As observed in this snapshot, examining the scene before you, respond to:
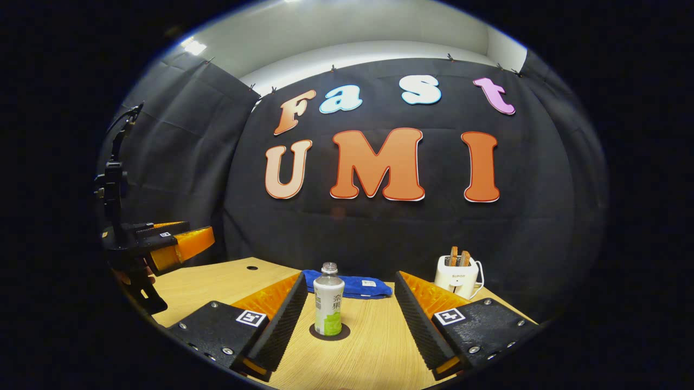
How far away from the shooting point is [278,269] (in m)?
0.609

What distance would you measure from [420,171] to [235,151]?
1058mm

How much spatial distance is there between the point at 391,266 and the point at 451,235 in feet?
0.727

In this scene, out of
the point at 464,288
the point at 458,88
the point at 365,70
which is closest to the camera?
the point at 464,288

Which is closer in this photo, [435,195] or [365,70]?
[435,195]

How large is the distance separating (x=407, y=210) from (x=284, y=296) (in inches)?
18.28

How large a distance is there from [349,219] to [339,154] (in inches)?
10.39

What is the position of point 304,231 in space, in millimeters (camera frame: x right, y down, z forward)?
(-165, 132, 633)

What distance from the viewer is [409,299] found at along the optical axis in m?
0.093

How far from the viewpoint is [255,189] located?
2.497 ft

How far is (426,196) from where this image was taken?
0.480m

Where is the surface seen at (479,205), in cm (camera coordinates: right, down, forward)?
(39.3, 1.6, 41.0)

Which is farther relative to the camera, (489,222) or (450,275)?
(489,222)

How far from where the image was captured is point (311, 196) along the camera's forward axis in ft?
2.069

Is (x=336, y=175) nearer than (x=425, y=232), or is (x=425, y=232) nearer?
(x=425, y=232)

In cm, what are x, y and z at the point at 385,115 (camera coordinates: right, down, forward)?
(14.1, -36.4, 57.3)

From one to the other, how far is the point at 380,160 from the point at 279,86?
1.177 m

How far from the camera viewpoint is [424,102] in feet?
1.706

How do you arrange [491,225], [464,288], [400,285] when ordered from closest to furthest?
1. [400,285]
2. [464,288]
3. [491,225]

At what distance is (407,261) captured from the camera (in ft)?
1.625

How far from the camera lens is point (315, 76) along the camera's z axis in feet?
2.694

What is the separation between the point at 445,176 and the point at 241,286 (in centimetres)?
74.2

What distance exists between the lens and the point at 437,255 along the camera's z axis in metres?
0.459
